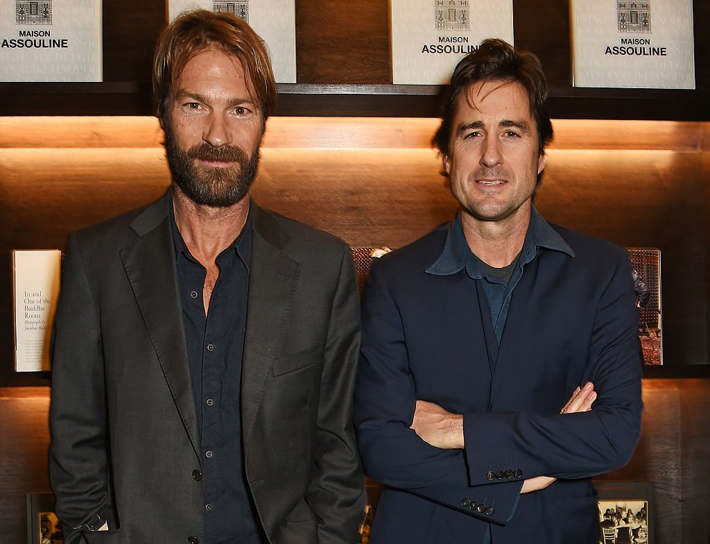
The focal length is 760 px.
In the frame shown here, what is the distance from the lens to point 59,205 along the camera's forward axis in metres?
2.66

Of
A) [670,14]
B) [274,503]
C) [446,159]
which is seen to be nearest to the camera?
[274,503]

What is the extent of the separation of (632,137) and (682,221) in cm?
37

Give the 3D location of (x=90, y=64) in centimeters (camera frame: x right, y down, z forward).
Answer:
(-82, -64, 236)

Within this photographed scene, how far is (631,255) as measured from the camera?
2586 millimetres

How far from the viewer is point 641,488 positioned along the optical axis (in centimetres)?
272

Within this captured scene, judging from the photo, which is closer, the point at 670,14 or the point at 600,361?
the point at 600,361

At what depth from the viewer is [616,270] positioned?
6.42 ft

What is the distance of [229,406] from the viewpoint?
1.81 metres

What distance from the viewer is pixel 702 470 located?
2.72 meters

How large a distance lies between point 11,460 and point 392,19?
1.99 meters

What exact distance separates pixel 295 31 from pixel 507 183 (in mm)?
991

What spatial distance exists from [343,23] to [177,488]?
5.33 ft

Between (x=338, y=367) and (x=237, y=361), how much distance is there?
0.86 feet

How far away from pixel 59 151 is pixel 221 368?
51.3 inches

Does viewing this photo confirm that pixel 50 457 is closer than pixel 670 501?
Yes

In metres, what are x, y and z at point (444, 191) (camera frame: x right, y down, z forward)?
(0.32, -0.29, 2.77)

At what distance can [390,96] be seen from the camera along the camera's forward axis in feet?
7.70

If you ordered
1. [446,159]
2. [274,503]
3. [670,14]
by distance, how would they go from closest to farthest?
[274,503], [446,159], [670,14]

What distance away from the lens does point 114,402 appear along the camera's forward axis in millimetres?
1807

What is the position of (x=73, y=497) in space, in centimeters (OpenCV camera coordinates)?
(-67, 54, 182)

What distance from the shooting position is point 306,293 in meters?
1.91

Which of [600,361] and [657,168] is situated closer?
[600,361]
